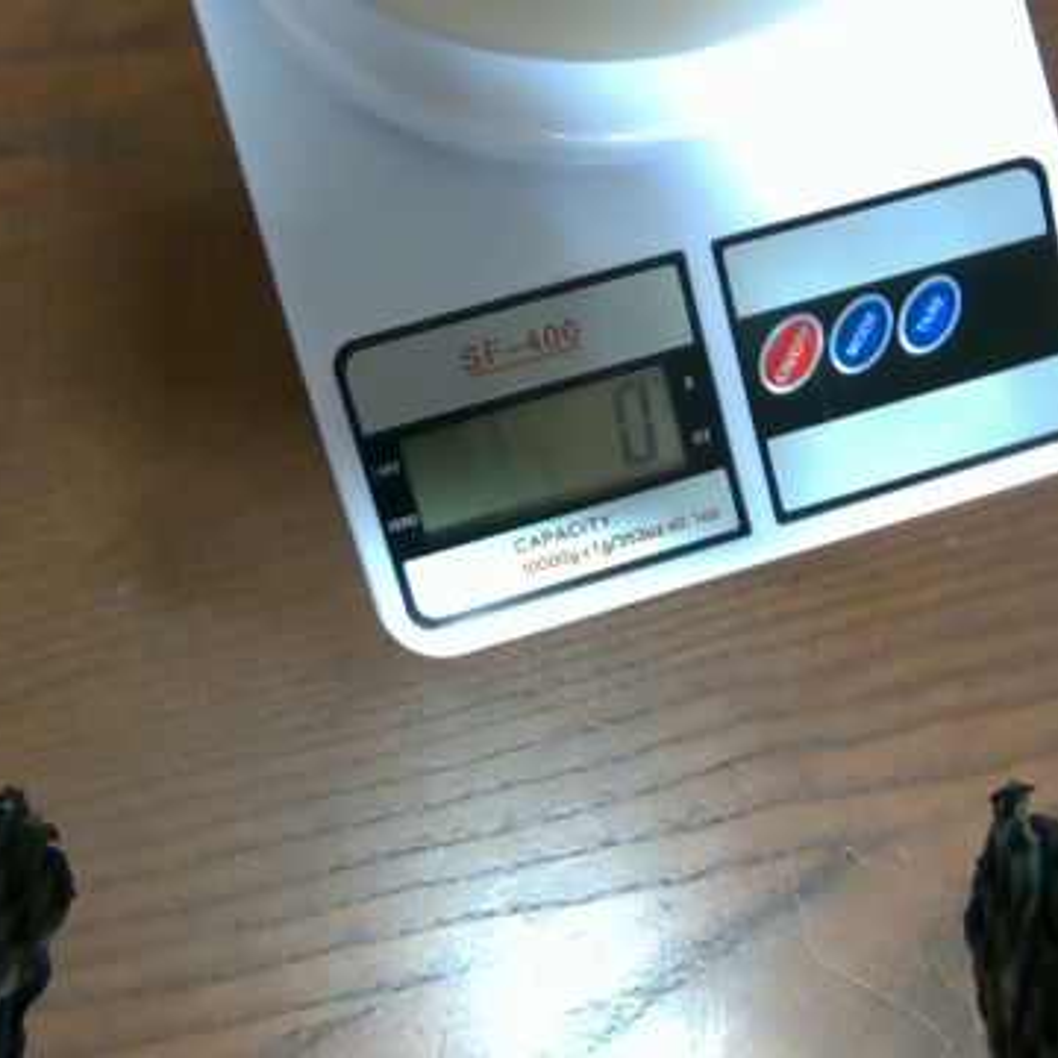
Would the display be narrow enough to fit between fingers spread 4.8 centimeters apart? Answer yes or no.
Yes.
The display is the target. Which way does the blue tare button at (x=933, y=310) have to move in the image to reach it, right or left?
Left.
To get to the blue tare button, must the scale at (x=683, y=280) move right or left in the picture?
Right.
For reaching the display, does the scale at (x=683, y=280) go up or down in the picture?
Down.
